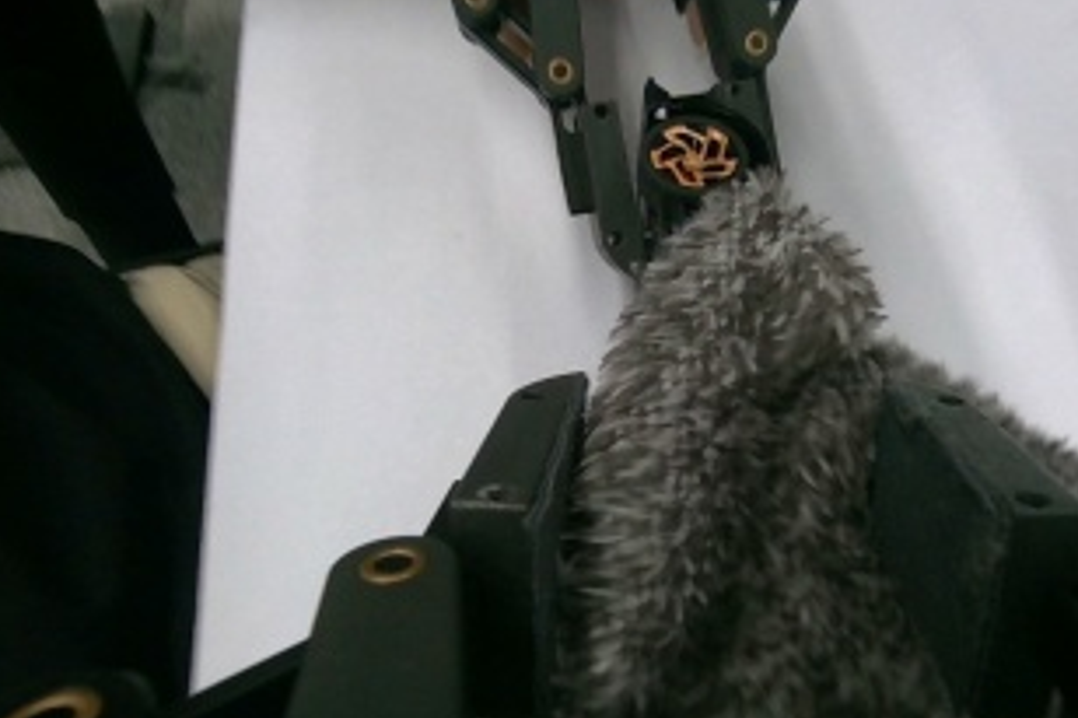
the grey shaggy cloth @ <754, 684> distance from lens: 84 mm
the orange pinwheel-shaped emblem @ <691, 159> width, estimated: 17 mm
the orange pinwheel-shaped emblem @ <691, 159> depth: 155 mm
